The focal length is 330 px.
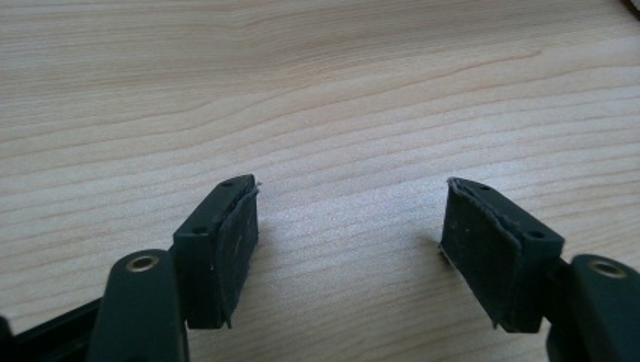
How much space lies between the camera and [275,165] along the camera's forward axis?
0.401ft

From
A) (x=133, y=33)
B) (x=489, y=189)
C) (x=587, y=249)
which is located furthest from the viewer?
(x=133, y=33)

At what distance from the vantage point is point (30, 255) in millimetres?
103

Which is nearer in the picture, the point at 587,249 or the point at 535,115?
the point at 587,249

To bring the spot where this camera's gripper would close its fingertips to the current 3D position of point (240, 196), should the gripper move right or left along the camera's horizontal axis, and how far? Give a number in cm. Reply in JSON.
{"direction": "left", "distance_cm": 3.0}

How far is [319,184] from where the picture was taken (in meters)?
0.119

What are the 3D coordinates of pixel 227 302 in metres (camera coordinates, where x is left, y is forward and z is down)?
(0.020, 0.071, 0.026)

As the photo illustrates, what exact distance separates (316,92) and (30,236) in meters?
0.114

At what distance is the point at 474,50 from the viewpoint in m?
0.158

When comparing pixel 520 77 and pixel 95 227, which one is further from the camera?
pixel 520 77

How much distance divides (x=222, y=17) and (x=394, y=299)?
15.5 cm

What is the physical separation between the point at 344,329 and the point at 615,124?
0.140 metres

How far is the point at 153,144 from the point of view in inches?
4.94

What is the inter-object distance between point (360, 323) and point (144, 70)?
0.453ft

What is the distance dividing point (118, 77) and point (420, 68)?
135 millimetres

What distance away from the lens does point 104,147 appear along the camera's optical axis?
124 mm

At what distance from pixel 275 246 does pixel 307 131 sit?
4.8cm

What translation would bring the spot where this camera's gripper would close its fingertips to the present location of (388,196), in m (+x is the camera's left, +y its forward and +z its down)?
(-0.015, 0.003, -0.002)

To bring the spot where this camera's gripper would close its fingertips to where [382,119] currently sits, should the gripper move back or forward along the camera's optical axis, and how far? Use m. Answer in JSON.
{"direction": "forward", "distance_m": 0.021}

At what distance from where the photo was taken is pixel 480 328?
0.095m

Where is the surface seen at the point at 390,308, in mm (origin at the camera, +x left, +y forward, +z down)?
(-21, 98, 38)

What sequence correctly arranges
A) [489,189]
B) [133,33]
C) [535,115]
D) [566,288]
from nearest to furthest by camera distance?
[566,288] < [489,189] < [535,115] < [133,33]

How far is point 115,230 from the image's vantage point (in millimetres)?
108

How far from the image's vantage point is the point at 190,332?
88mm

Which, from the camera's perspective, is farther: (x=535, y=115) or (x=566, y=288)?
(x=535, y=115)

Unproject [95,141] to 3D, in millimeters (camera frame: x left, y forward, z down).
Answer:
(87, 126, -16)

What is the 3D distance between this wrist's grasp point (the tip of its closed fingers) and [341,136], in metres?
0.030
